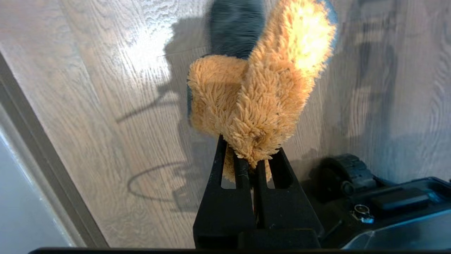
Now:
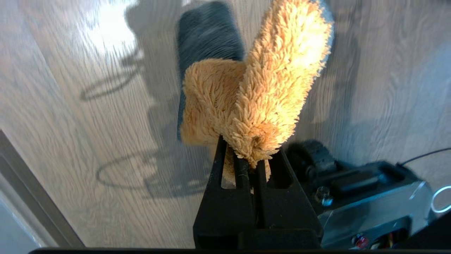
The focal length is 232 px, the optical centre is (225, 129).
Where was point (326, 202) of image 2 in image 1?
[366, 220]
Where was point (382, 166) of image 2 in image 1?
[432, 183]
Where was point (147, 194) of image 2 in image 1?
[175, 206]
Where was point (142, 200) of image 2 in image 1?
[170, 213]
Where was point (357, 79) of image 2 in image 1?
[395, 90]
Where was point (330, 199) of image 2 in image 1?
[371, 218]
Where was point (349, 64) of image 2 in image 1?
[385, 73]
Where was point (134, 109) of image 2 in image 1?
[165, 121]
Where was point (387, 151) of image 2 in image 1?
[436, 169]
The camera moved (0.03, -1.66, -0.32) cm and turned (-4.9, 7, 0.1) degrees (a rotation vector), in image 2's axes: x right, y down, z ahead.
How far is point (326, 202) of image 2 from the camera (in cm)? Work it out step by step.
Match in image 1: (366, 220)
Lens distortion: small
Without the rotation = (366, 220) rotated by (4.9, -7, -0.1) degrees = (327, 193)
Disparity in y = 193 - 202 = -9 px, too small to triangulate
Depth by eye ≈ 42.6 cm
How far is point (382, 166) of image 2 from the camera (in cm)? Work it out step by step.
Match in image 1: (432, 183)
Lens distortion: small
Without the rotation = (432, 183) rotated by (4.9, -7, -0.1) degrees = (383, 158)
Disparity in y = 158 - 166 = -8 px, too small to triangulate
Depth by eye ≈ 48.3 cm
